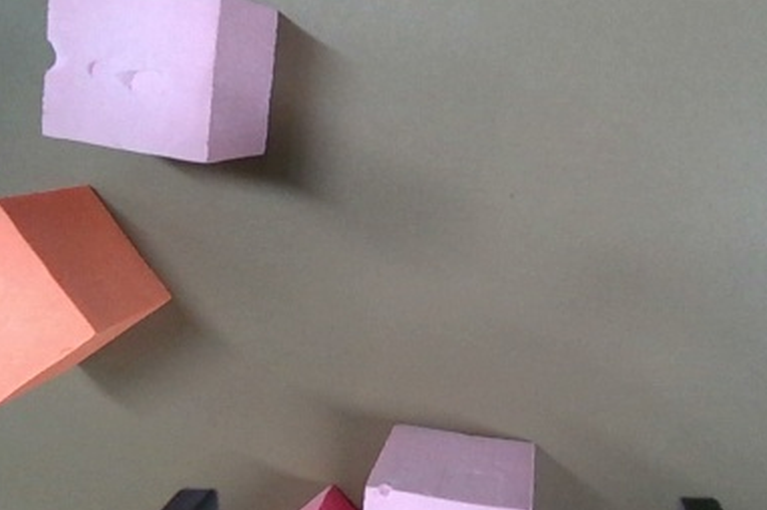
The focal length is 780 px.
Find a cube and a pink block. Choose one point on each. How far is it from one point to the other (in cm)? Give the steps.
Cube: at (448, 494), depth ≈ 29.3 cm
Pink block: at (163, 65), depth ≈ 26.9 cm
Difference in the image plane ≈ 18.5 cm
Depth difference = 29.3 - 26.9 = 2.4 cm
Distance = sqrt(difference in the image plane^2 + depth difference^2) = sqrt(18.5^2 + 2.4^2) = 18.7 cm
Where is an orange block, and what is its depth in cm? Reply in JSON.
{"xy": [39, 280], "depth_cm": 28.6}
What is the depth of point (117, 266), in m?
0.33
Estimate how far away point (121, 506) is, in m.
0.37
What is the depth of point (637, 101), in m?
0.32
